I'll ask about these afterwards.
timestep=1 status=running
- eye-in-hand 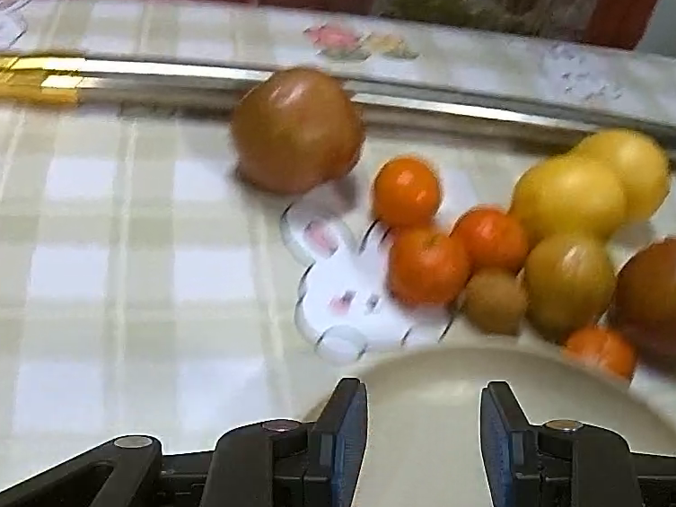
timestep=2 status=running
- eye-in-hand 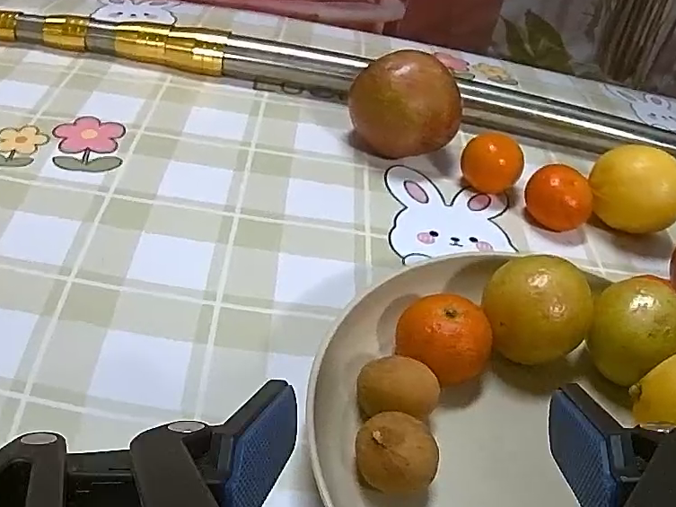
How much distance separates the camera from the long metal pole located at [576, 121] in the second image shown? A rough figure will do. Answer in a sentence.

The range from the camera to the long metal pole located at [576, 121] in the second image shown is 46 centimeters.

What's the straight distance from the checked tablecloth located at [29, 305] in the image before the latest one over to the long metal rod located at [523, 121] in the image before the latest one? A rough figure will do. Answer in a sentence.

The distance of the checked tablecloth located at [29, 305] in the image before the latest one from the long metal rod located at [523, 121] in the image before the latest one is about 30 centimeters.

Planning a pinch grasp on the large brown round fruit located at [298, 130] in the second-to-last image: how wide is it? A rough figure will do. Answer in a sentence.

The large brown round fruit located at [298, 130] in the second-to-last image is roughly 6 centimeters across.

